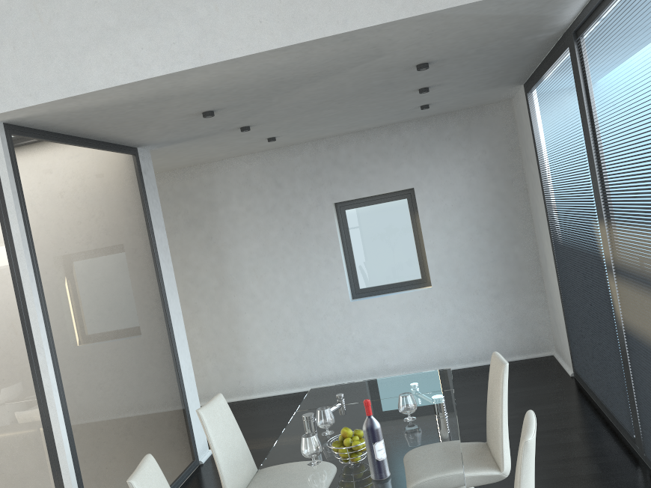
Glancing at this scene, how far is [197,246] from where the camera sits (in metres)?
7.51

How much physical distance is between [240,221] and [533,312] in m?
3.32

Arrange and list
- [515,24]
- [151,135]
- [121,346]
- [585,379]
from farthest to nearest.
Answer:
[585,379] > [151,135] > [121,346] > [515,24]

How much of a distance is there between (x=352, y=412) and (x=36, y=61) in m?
2.54

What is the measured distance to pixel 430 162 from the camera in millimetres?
7048

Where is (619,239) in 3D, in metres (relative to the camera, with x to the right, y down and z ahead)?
(1.66, -0.02, 3.73)

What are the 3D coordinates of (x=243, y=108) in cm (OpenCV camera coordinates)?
(-57, -95, 466)

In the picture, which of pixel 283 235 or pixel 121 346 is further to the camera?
pixel 283 235

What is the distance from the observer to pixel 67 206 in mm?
4291

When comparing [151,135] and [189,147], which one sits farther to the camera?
[189,147]

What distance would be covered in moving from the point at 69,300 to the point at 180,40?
1.79 m

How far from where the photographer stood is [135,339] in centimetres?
486

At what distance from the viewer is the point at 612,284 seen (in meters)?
4.08

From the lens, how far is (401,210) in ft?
24.1

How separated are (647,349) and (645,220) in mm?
795

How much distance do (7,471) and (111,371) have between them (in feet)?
2.84

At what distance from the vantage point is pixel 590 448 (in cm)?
441

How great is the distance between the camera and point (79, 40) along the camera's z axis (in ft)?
11.3

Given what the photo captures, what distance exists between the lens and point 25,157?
3936mm

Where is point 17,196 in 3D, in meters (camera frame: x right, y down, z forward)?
(-1.75, -0.27, 3.78)

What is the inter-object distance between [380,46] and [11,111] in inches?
79.6

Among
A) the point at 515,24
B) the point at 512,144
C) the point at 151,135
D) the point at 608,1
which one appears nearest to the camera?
the point at 608,1

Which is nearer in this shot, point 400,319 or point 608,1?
point 608,1
